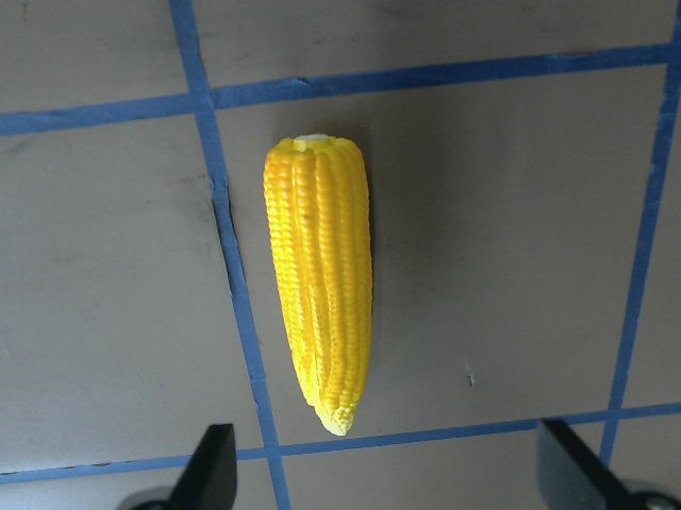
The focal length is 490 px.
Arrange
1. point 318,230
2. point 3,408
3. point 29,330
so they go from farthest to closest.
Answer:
point 3,408
point 29,330
point 318,230

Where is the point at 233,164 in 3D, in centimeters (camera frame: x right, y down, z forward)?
(-5.8, -4.7, 25.7)

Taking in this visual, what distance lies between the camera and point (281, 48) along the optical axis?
23.5 cm

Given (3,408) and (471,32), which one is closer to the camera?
(471,32)

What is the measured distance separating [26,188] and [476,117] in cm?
23.6

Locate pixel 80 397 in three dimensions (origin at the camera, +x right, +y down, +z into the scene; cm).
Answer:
(-17.0, 9.2, 31.5)

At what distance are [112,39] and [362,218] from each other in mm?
144

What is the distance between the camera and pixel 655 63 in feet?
0.805

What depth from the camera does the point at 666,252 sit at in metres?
0.291

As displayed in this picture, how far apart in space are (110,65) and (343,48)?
11.1 centimetres

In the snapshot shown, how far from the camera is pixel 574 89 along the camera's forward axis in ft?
0.816

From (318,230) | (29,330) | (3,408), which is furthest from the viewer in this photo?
(3,408)

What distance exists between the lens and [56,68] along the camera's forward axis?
0.233m

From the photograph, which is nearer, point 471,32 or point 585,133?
point 471,32

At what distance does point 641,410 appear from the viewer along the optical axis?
0.343m

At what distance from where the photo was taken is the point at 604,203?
276 mm

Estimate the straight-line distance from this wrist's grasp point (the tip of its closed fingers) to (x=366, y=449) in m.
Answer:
0.202

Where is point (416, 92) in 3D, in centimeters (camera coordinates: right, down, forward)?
(3.6, -8.1, 24.6)

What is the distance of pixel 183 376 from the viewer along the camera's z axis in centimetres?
31.2

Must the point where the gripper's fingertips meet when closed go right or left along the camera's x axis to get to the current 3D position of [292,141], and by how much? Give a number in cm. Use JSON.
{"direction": "left", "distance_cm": 3.7}

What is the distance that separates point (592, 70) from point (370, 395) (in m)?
0.229

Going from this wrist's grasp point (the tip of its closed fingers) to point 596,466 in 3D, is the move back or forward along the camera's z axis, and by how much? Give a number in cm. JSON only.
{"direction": "back", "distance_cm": 4.4}

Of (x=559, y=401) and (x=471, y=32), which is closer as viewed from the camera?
(x=471, y=32)

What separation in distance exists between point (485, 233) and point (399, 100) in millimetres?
90

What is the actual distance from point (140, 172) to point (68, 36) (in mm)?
69

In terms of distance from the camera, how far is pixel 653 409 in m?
0.343

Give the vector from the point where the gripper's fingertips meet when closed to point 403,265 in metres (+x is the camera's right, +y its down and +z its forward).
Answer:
(0.022, -0.052, 0.126)
